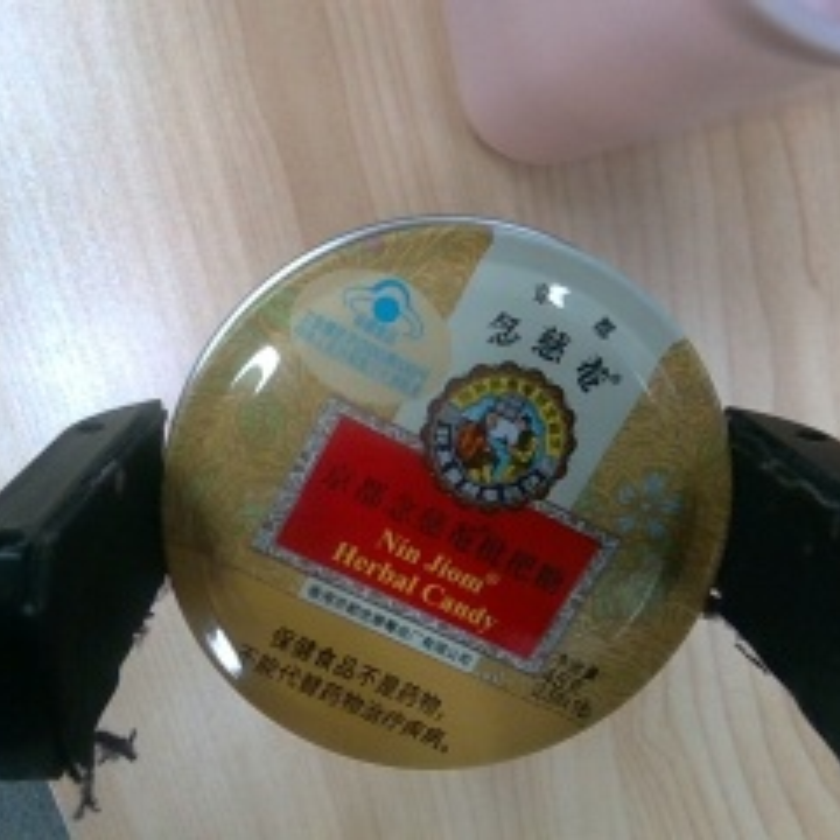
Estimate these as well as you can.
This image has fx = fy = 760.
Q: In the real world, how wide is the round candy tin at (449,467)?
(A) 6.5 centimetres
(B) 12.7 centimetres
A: A
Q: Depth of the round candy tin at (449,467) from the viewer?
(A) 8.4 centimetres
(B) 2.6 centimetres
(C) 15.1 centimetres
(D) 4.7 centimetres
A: A
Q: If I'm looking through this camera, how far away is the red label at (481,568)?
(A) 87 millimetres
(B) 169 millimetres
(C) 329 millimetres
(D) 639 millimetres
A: A
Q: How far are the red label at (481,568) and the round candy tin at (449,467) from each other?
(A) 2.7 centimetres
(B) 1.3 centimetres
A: B
